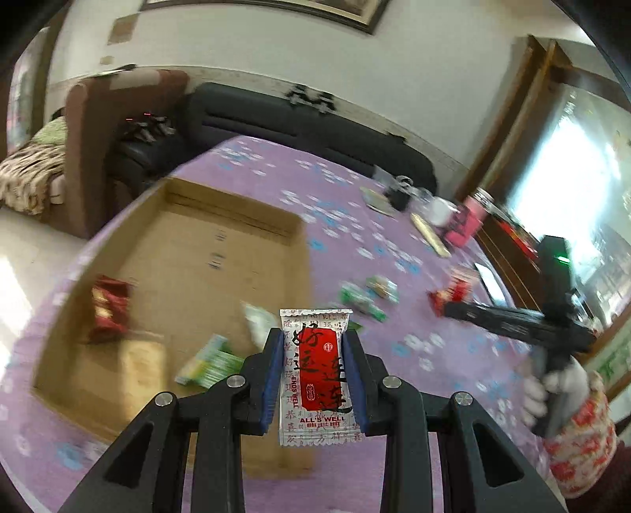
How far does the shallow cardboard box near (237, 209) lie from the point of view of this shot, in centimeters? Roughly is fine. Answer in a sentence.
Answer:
The distance from the camera to the shallow cardboard box near (237, 209) is 31 cm.
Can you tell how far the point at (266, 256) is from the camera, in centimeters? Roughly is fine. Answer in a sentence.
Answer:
The point at (266, 256) has a depth from the camera of 29 cm.
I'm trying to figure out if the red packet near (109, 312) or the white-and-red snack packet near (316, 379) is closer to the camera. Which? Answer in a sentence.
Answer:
Between the red packet near (109, 312) and the white-and-red snack packet near (316, 379), the one that comes first in depth is the white-and-red snack packet.
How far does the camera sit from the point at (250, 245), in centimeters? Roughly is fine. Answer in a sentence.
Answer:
The z-distance from the camera to the point at (250, 245) is 29 cm.
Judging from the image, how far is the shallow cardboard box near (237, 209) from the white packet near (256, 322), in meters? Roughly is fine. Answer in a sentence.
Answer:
Taking depth into account, the shallow cardboard box near (237, 209) and the white packet near (256, 322) are 0.17 m apart.
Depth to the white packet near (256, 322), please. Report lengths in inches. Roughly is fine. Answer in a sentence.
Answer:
The distance from the camera to the white packet near (256, 322) is 8 in.
